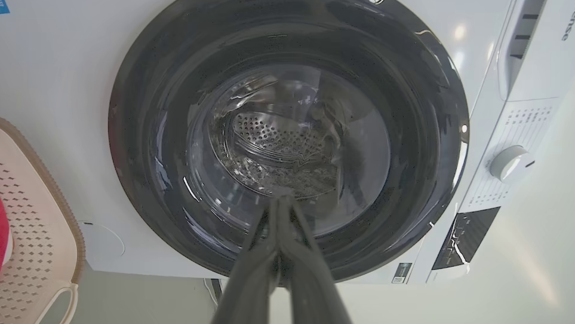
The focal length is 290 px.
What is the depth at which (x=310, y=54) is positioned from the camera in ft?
1.126

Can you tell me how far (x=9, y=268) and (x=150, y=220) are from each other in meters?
0.230

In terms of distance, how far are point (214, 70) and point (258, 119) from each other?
9.7 cm

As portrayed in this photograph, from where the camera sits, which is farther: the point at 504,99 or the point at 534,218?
the point at 534,218

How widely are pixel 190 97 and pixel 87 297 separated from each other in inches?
23.58

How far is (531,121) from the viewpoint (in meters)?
0.379

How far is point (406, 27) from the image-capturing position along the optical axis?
30.0 cm

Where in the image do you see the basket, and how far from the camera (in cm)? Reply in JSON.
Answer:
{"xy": [29, 236], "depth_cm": 43.2}

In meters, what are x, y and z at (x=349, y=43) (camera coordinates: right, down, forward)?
(0.069, -0.132, 0.324)

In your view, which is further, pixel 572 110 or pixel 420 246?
pixel 420 246

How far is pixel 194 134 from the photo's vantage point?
41.4cm

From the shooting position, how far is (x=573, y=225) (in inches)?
22.12

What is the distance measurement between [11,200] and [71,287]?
0.517ft

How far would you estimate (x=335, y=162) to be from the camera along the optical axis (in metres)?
0.454

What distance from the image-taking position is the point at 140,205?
0.450m

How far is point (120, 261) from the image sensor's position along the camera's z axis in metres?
0.624

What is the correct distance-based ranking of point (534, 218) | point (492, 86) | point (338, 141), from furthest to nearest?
point (534, 218) → point (338, 141) → point (492, 86)

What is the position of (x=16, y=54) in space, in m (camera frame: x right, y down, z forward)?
(-0.361, -0.144, 0.365)
